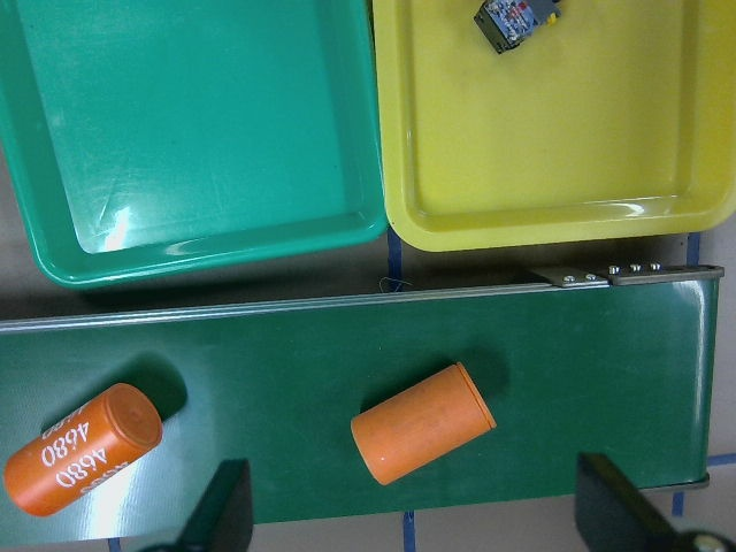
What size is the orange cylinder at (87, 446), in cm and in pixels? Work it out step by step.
Physical size ≈ 9.8 cm
Edge pixels: (11, 498), (151, 404)
Size in pixels = √((151 - 11)² + (498 - 404)²) = 169 px
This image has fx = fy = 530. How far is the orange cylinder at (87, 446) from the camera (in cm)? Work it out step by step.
Depth = focal length · physical size / size in pixels = 530 · 9.8 / 169 = 30.7 cm
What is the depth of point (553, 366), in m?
0.36
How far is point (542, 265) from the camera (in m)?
0.41
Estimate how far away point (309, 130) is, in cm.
38.1
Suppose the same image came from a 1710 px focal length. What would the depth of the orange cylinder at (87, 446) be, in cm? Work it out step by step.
Depth = focal length · physical size / size in pixels = 1710 · 9.8 / 169 = 99.2 cm
